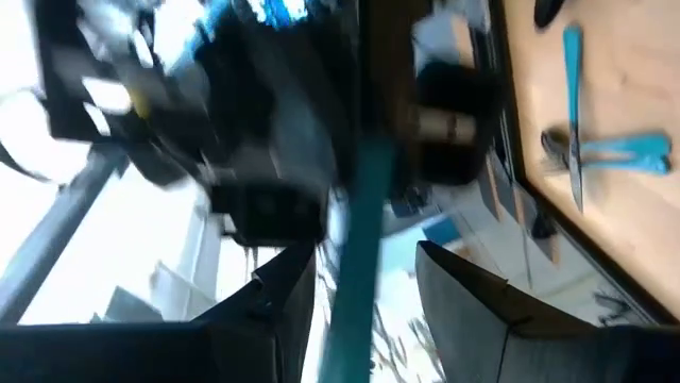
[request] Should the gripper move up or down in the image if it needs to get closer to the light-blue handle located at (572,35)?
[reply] Up.
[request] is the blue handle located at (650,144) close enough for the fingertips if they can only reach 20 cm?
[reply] Nope.
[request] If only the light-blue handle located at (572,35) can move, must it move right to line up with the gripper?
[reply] Nope.
